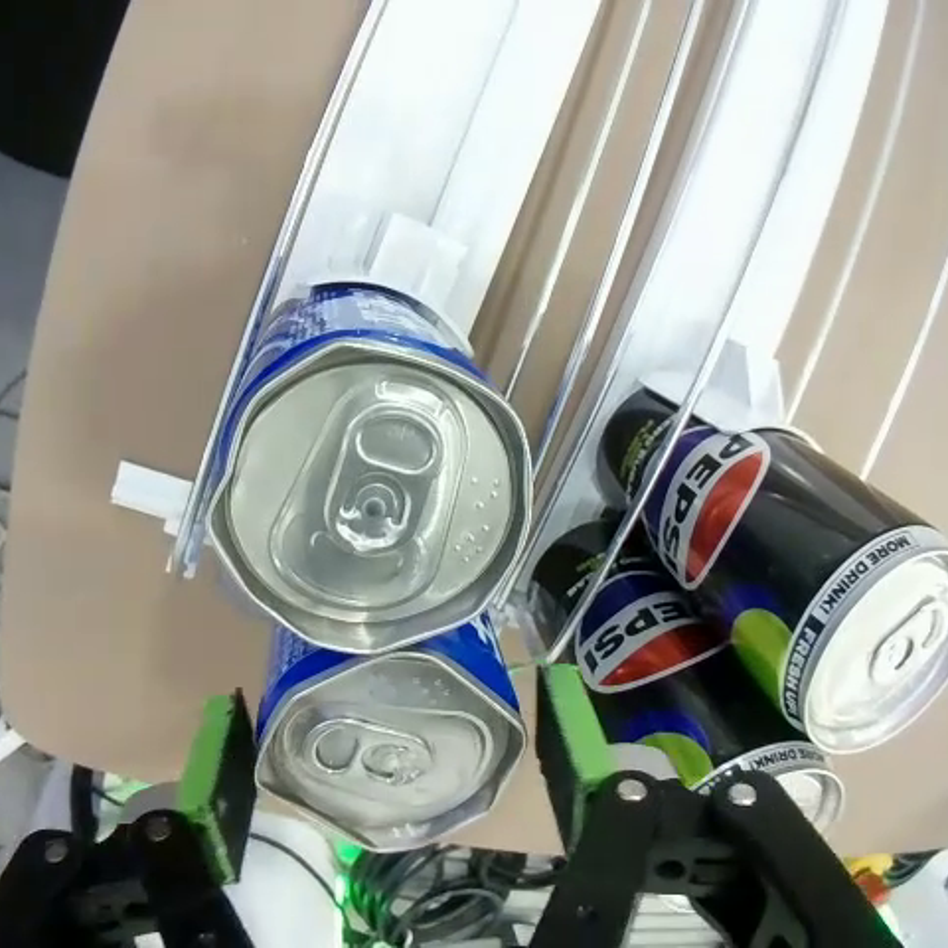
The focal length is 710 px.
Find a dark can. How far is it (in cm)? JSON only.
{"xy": [842, 597], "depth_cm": 12.3}
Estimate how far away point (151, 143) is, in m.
0.21
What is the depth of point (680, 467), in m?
0.19
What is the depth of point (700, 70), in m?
0.20
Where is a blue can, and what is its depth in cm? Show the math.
Location: (397, 745)
Opposite edges: (258, 740), (525, 733)
Span in the image = √((525 - 258)² + (740 - 733)²) = 267 px
Physical span ≈ 4.9 cm
Depth = focal length · physical span / span in the image = 710 · 4.9 / 267 = 13.0 cm
